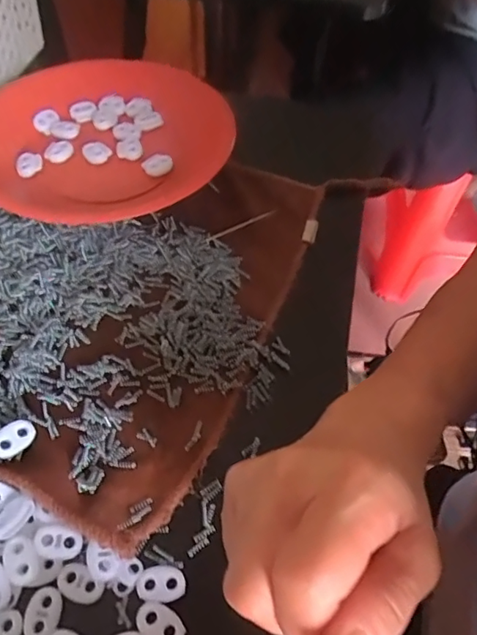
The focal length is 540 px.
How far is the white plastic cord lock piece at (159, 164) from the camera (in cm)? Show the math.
Endpoints: (141, 165), (173, 165)
True size: about 2.4 cm
Size in the image = 173 - 141 = 32 px
Distance = focal length * true size / size in the image = 540 * 2.4 / 32 = 40.5 cm
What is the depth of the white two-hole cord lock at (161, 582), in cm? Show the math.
Endpoints: (135, 584), (185, 584)
True size: about 2.4 cm
Size in the image = 185 - 135 = 50 px
Distance = focal length * true size / size in the image = 540 * 2.4 / 50 = 25.9 cm
